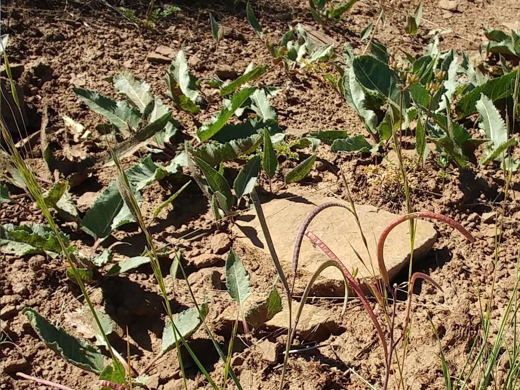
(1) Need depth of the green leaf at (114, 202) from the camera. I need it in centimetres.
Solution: 63 cm
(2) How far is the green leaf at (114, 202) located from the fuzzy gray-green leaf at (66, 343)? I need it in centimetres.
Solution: 12 cm
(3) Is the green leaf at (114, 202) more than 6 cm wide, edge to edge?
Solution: no
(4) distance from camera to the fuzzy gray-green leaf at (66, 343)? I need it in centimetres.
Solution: 55 cm
